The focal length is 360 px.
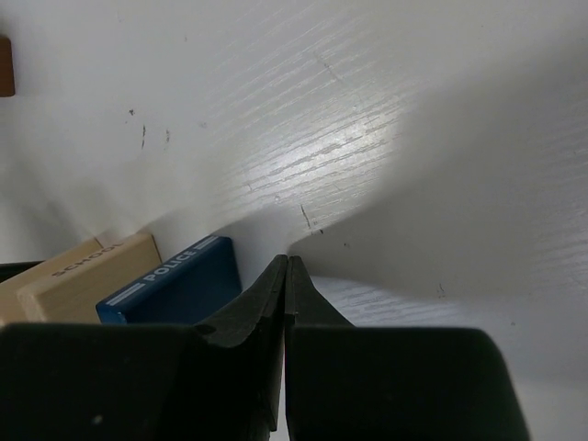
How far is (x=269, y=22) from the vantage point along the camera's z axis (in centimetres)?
12.0

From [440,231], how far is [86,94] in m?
0.168

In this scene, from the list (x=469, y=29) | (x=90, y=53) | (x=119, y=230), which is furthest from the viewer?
(x=119, y=230)

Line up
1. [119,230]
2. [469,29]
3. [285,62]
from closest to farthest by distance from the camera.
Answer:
[469,29], [285,62], [119,230]

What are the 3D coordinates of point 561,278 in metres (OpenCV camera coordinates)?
(0.079, 0.019, 0.109)

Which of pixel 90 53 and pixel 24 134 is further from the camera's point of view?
pixel 24 134

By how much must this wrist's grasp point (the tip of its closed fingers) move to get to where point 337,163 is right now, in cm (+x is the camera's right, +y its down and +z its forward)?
(1.8, -3.8, -2.2)

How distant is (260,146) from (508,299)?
10.2 centimetres

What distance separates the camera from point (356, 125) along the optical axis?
0.120m

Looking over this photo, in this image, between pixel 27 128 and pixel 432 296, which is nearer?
pixel 432 296

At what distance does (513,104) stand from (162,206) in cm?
14.8

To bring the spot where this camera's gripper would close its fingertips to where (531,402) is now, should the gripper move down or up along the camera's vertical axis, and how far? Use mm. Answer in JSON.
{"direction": "down", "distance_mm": 47}

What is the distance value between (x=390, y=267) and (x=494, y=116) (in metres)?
0.061

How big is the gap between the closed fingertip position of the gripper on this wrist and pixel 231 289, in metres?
0.032

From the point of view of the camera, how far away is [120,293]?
0.123 m

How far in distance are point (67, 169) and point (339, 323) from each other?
0.610 ft

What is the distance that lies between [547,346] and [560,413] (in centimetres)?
2.8

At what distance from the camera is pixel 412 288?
0.433 ft

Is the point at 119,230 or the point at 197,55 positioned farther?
the point at 119,230

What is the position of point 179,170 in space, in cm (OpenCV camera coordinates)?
(-5.5, -2.1, 16.0)

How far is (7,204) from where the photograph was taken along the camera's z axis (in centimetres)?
23.6

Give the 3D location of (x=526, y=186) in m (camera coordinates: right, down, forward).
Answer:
(0.066, -0.009, 0.105)

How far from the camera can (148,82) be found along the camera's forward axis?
15.1cm

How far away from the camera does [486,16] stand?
3.73 inches

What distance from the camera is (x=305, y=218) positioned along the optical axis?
141mm

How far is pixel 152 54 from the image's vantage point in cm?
14.5

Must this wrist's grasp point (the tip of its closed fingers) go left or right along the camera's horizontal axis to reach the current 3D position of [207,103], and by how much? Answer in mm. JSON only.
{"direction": "left", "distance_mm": 32}
